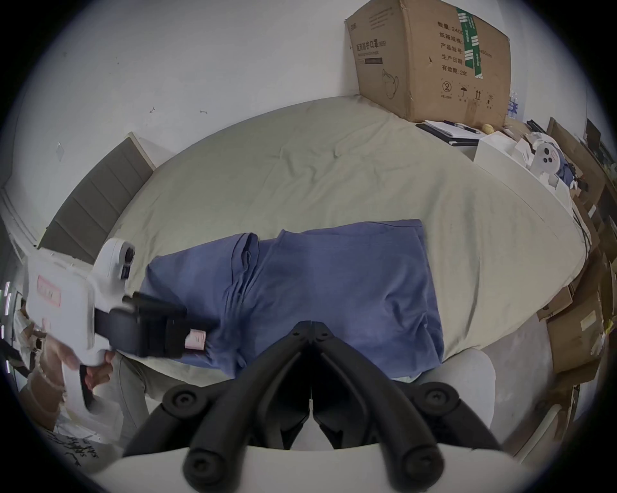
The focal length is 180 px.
Taking 200 mm as the threshold, is the spot at pixel (225, 191) beyond it from the camera? Reply YES or NO. YES.
Is the spot at pixel (330, 205) nearer to the camera than the spot at pixel (385, 320), or the other way round? The spot at pixel (385, 320).
distance camera the spot at pixel (194, 361)
In mm, please. ~163 mm.
For this image, is the camera closer to the spot at pixel (266, 207) or not, when compared with the spot at pixel (316, 244)? Reply YES or NO. NO.
